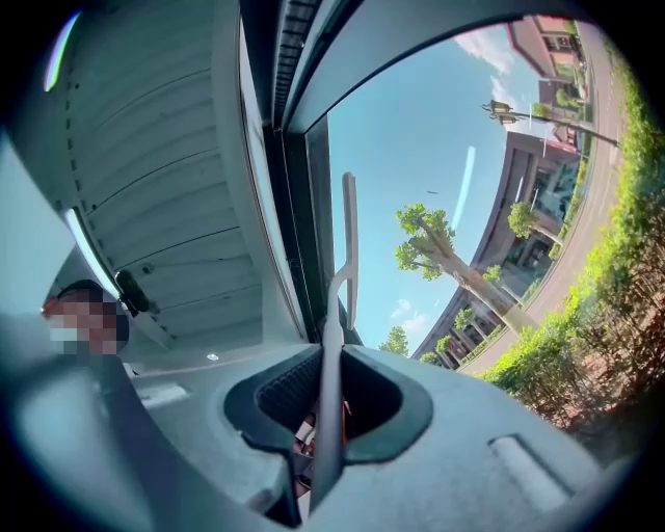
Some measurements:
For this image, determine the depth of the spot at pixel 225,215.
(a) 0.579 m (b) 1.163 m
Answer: b
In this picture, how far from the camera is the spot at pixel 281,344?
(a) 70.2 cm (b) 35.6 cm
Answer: a
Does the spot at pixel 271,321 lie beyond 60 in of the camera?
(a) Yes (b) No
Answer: b
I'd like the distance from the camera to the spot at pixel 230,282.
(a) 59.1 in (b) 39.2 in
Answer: a
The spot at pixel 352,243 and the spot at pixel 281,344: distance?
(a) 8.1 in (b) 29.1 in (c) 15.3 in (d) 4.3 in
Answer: b
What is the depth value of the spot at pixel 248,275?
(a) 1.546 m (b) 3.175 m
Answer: a
